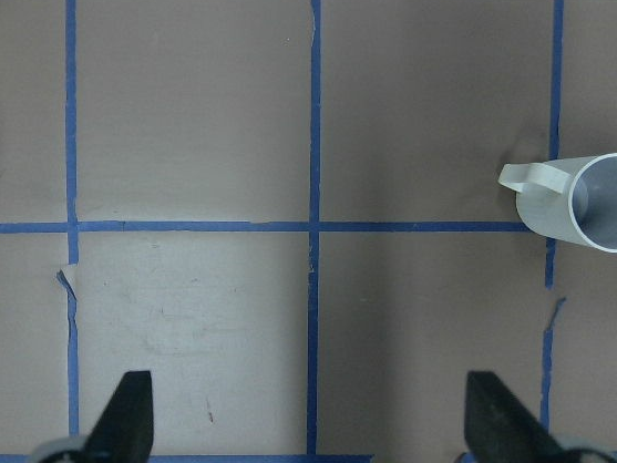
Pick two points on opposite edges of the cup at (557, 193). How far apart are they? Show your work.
True size ≈ 7.4 cm
Edge pixels: (557, 160), (557, 238)
Size in the image = 238 - 160 = 78 px
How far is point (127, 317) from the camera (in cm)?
51.4
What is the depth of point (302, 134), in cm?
51.0
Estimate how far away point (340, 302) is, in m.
0.518
